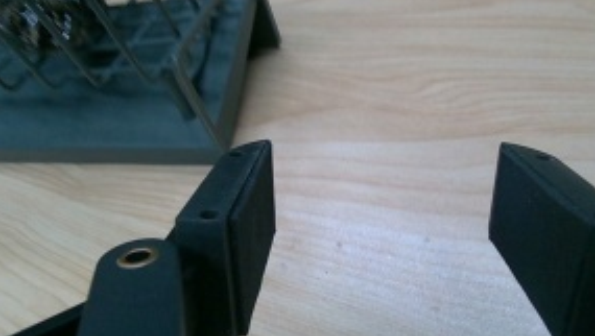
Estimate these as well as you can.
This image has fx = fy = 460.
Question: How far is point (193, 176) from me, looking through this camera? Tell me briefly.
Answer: The camera is separated from point (193, 176) by 22.1 cm.

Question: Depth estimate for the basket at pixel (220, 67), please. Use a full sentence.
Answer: The basket at pixel (220, 67) lies at roughly 22.3 cm from the camera.

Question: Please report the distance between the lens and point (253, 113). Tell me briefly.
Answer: Along the camera's viewing axis, point (253, 113) is 23.8 cm out.

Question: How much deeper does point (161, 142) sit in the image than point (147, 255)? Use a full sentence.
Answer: Compared with point (147, 255), point (161, 142) is farther from the lens by 15.0 cm.

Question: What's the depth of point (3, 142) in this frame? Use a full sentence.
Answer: The distance from the camera to point (3, 142) comes out to 26.1 cm.

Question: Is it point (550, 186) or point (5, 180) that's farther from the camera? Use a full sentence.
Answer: Of point (550, 186) and point (5, 180), the more remote from the camera is point (5, 180).

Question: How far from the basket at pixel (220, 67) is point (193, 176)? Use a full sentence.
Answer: The estimated distance from the basket at pixel (220, 67) to point (193, 176) is 5.4 cm.

